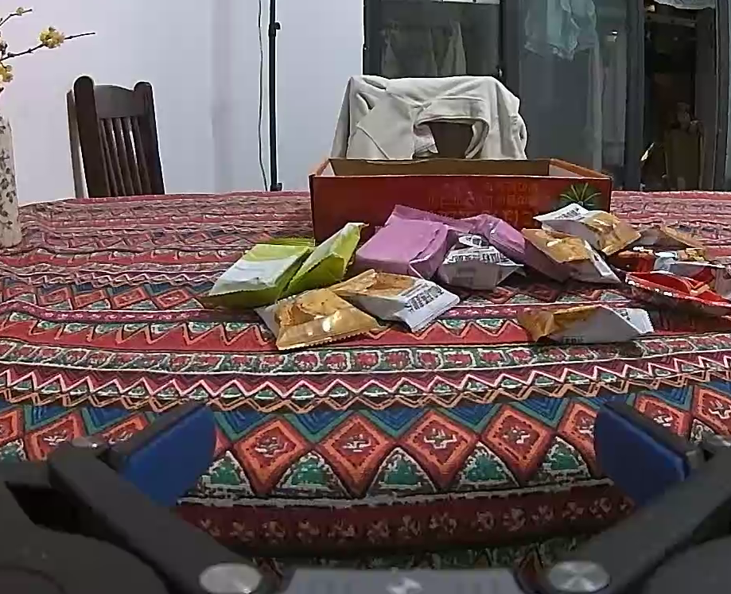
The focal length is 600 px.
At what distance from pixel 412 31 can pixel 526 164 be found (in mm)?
1715

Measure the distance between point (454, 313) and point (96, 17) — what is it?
111.7cm

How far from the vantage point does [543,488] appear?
0.234 metres

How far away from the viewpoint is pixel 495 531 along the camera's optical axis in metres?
0.234

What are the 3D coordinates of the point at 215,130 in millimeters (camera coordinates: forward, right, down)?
(2179, -586, -635)

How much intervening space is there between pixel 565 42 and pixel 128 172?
1989mm

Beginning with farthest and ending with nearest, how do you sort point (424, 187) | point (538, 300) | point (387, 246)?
point (424, 187)
point (387, 246)
point (538, 300)

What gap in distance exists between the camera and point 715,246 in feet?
1.941

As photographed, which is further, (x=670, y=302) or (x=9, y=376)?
(x=670, y=302)

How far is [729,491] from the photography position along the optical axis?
0.073 metres

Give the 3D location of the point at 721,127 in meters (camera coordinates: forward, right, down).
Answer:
(2.311, 1.638, -0.769)

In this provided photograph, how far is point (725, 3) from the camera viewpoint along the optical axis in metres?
2.109

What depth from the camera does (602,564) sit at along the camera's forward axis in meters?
0.062

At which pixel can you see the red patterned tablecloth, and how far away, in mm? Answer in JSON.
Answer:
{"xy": [412, 367], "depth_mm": 329}

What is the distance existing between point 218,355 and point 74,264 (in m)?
0.301

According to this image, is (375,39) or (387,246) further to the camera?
(375,39)

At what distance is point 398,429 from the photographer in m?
0.265

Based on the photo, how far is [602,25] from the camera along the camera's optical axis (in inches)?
91.26
